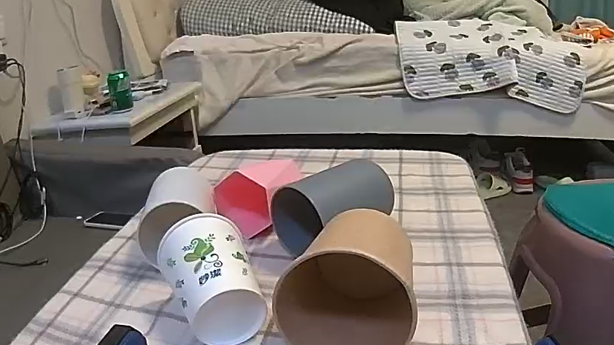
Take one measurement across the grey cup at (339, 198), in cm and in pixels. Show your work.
True size: about 11.6 cm
Endpoints: (274, 228), (387, 177)
Size in pixels = sqrt((387 - 274)^2 + (228 - 177)^2) = 124 px
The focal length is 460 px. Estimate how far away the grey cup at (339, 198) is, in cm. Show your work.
Distance = focal length * true size / size in pixels = 460 * 11.6 / 124 = 43.0 cm
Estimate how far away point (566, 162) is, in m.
1.840
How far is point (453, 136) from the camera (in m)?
1.666
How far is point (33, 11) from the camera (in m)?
1.076
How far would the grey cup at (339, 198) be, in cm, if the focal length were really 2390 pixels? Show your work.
Distance = focal length * true size / size in pixels = 2390 * 11.6 / 124 = 223.6 cm
